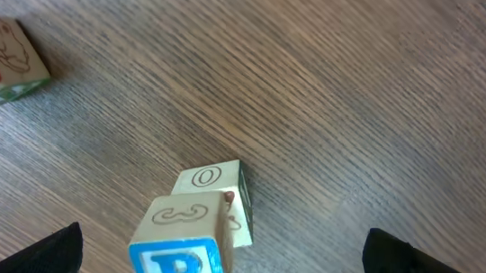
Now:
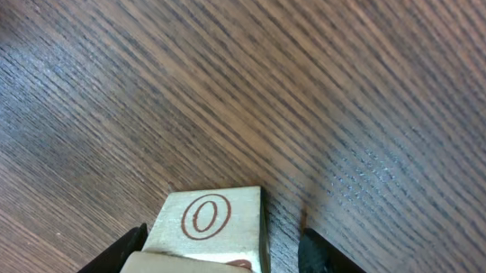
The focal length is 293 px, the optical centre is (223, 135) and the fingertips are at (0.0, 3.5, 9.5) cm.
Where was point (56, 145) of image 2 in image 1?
[105, 146]
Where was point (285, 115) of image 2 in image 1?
[249, 112]
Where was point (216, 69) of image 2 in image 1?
[205, 88]
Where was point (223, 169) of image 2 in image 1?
[215, 151]
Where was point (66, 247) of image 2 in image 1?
[109, 223]
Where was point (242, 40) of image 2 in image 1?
[219, 70]
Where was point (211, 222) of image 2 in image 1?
[210, 178]
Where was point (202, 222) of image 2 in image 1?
[204, 179]
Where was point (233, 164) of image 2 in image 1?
[221, 147]
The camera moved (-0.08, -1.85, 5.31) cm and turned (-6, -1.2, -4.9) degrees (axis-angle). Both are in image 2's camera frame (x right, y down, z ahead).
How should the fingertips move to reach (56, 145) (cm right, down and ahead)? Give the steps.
In image 1: (105, 146)
Lens distortion: small
Corrected for the turn = (105, 146) rotated by (6, 1.2, 4.9) degrees = (112, 106)
Shift in x = 112 − 56 = 56 px
Pixels from centre = 112 − 223 = -111 px
Depth = (focal length × move right − pixels from centre × move ahead) / shift = (293 × (-0.08) − (-111) × 5.31) / 56 = (-23.44 − (-589.41)) / 56 = 565.97 / 56 = 10.1 cm
Right of the camera = (x − centre x) × depth / focal length = (56 − 223) × 10.1 / 293 = -5.8 cm
Down from the camera = (y − centre y) × depth / focal length = (145 − 135) × 10.1 / 293 = 0.3 cm
From the fingertips = (right, down, depth) − fingertips = (-5.8, 0.3, 10.1) − (0.0, 3.5, 9.5) = (-5.8, -3.2, 0.6) cm
Is that point where the fingertips would close? no
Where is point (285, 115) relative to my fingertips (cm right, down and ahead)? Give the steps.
In image 1: (249, 112)
Lens distortion: small
Corrected for the turn = (249, 112) rotated by (6, 1.2, 4.9) degrees = (259, 83)
Shift in y = 83 − 115 = -32 px
Pixels from centre = 83 − 135 = -52 px
Depth = (focal length × move down − pixels from centre × move ahead) / shift = (293 × (-1.85) − (-52) × 5.31) / (-32) = (-542.05 − (-276.12)) / (-32) = -265.93 / (-32) = 8.3 cm
Right of the camera = (x − centre x) × depth / focal length = (285 − 223) × 8.3 / 293 = 1.8 cm
Down from the camera = (y − centre y) × depth / focal length = (115 − 135) × 8.3 / 293 = -0.6 cm
From the fingertips = (right, down, depth) − fingertips = (1.8, -0.6, 8.3) − (0.0, 3.5, 9.5) = (1.8, -4.1, -1.2) cm
Is that point where the fingertips would close? no
